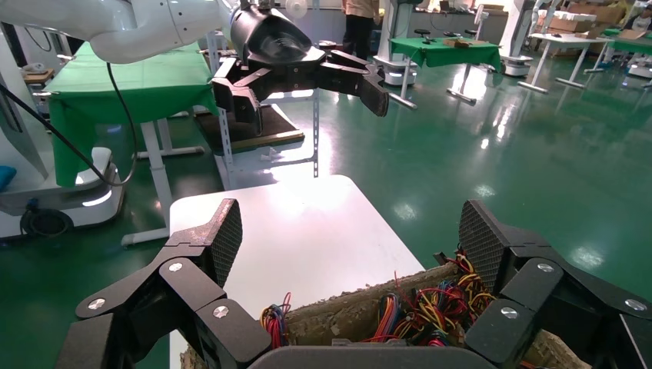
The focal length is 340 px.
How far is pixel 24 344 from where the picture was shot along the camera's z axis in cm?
110.6

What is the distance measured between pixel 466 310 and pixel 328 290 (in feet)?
0.717

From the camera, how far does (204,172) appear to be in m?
2.089

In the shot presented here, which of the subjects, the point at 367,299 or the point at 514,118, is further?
the point at 514,118

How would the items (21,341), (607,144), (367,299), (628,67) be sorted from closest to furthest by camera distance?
(367,299)
(21,341)
(607,144)
(628,67)

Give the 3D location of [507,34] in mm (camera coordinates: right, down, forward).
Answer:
(2270, -1942, 4215)

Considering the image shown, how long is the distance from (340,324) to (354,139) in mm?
2245

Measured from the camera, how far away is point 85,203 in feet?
5.068

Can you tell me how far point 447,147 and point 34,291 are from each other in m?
2.451

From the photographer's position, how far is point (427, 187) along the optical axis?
2039mm

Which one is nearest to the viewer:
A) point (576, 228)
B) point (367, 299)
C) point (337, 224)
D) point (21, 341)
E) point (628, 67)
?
point (367, 299)

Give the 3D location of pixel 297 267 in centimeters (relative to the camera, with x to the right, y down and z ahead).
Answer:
(-5.2, 13.7, 58.2)

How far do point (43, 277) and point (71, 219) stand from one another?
287 millimetres

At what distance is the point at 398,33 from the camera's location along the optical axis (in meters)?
3.609

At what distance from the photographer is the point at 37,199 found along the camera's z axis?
4.739 ft

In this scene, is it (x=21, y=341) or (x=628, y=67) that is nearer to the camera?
(x=21, y=341)

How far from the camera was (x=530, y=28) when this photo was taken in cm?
408.9

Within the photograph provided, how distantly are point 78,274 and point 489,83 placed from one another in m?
4.145

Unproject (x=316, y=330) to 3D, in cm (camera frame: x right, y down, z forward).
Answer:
(-1.4, 16.8, 39.2)

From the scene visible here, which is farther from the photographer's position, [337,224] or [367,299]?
[337,224]

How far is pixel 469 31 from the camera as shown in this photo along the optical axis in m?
4.380

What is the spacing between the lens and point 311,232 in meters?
0.659

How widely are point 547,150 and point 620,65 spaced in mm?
3506
